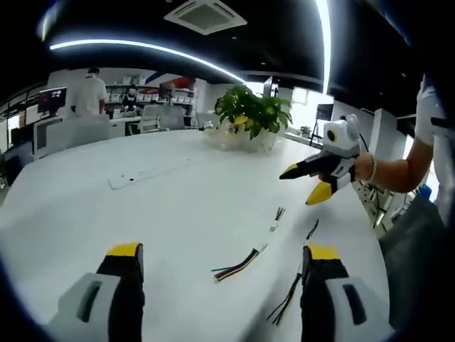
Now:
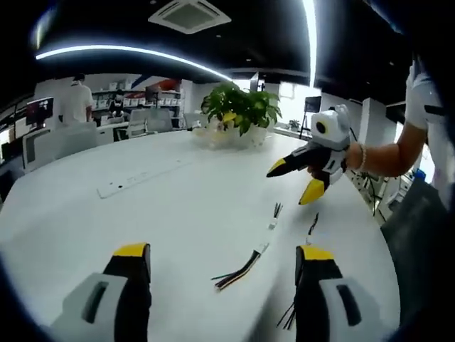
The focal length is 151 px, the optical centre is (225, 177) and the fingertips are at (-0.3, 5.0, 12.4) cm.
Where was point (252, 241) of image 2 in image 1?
[252, 240]
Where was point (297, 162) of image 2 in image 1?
[309, 168]
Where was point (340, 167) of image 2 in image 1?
[347, 172]
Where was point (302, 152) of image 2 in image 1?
[314, 159]
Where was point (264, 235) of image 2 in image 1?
[264, 236]
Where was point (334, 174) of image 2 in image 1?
[341, 178]
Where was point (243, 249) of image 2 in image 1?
[243, 247]
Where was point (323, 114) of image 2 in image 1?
[334, 123]
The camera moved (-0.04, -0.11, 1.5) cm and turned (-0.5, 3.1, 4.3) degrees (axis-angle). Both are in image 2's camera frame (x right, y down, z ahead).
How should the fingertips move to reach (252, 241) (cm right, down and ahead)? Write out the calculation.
Same point in image 1: (252, 240)
Lens distortion: small
With the camera's turn undone = (252, 240) rotated by (0.5, -3.1, -4.3) degrees = (248, 236)
Disparity in y = 236 - 241 = -5 px, too small to triangulate
Depth ≈ 19.2 cm
Right of the camera ≈ 3.7 cm
Down from the camera ≈ 8.9 cm
From the fingertips = (right, down, depth) - fingertips = (3.7, 8.9, 19.2) - (-0.3, 5.0, 12.4) = (4.0, 3.9, 6.8) cm
Would closing now pinch that exact spot? no
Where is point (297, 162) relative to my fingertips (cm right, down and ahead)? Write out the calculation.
Same point in image 1: (309, 168)
Lens distortion: too large to triangulate
Depth ≈ 26.4 cm
Right of the camera ≈ 13.7 cm
Down from the camera ≈ -2.7 cm
From the fingertips = (right, down, depth) - fingertips = (13.7, -2.7, 26.4) - (-0.3, 5.0, 12.4) = (14.0, -7.7, 14.0) cm
Would closing now pinch that exact spot? no
